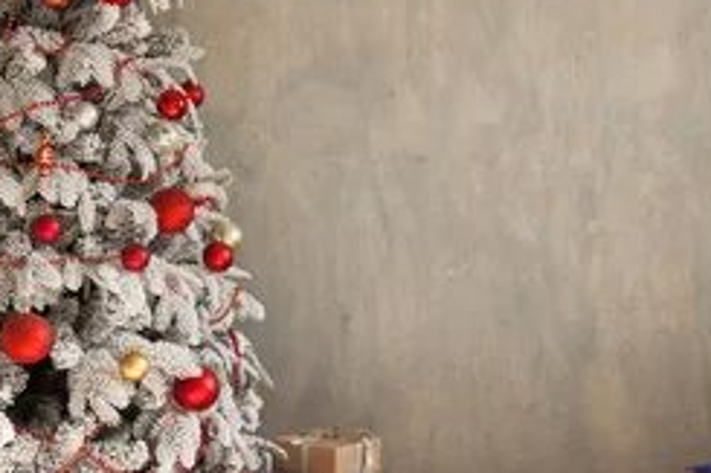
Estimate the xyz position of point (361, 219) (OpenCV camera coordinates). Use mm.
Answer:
(15, -42, 3939)

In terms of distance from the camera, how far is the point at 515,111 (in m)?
3.90

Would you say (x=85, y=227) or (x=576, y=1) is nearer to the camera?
(x=85, y=227)

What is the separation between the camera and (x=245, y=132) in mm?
3955

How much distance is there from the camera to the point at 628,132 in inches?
153

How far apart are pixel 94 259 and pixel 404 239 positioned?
1049mm

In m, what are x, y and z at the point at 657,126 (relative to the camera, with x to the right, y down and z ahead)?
(0.73, -0.26, 3.88)

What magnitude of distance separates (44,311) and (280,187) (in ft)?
3.16

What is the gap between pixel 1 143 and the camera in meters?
3.05

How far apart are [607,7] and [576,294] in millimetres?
696

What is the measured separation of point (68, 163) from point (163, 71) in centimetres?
36

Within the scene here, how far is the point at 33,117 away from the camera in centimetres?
304

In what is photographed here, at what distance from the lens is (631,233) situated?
3891 mm

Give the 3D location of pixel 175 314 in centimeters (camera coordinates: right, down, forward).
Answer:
(-35, 15, 320)

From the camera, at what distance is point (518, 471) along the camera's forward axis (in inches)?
154

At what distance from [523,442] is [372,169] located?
2.45ft

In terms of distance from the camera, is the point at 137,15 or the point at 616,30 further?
the point at 616,30

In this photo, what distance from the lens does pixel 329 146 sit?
3.94 m

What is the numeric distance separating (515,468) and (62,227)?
1.36 meters

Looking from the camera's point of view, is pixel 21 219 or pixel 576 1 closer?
pixel 21 219

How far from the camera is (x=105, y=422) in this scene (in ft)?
10.1
